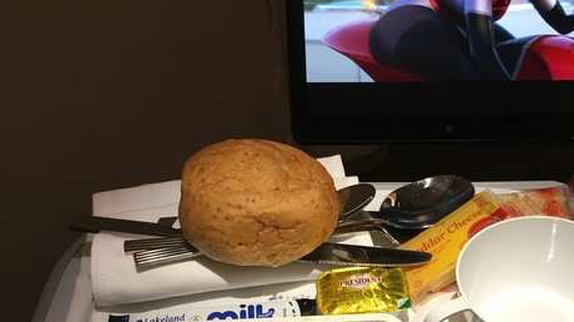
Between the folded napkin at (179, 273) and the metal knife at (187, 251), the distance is 1.3 cm.
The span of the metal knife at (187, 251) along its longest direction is 17.7 cm.
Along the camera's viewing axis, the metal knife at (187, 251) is 51.2 cm out.
